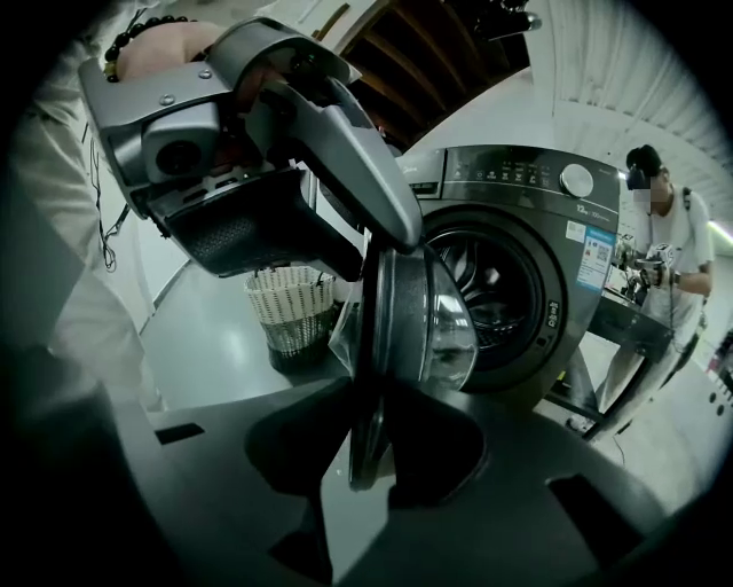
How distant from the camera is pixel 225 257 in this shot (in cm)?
6.7

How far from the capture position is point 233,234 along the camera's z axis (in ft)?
0.212

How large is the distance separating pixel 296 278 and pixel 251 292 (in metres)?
0.392

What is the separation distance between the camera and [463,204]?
34.0 cm

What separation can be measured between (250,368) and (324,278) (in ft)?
1.972

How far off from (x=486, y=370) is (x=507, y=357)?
0.240ft

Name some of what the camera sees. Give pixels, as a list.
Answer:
- door (401, 334)
- person (657, 228)
- washing machine (538, 194)

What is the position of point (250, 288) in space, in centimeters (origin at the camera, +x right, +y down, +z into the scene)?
(-52.8, -1.8, 67.8)

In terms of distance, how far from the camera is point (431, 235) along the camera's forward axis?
0.428 m

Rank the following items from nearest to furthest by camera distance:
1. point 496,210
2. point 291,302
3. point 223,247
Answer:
point 223,247, point 496,210, point 291,302

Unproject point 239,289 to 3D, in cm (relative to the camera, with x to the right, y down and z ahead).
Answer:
(-138.2, -3.1, 159.4)

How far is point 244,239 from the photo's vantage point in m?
0.069

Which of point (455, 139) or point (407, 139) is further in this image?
point (407, 139)

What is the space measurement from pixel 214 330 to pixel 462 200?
1.519 m

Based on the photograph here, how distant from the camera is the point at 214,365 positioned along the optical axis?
2.285ft

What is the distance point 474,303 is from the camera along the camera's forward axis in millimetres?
743

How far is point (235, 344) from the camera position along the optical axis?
875mm

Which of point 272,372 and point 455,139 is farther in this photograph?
point 455,139
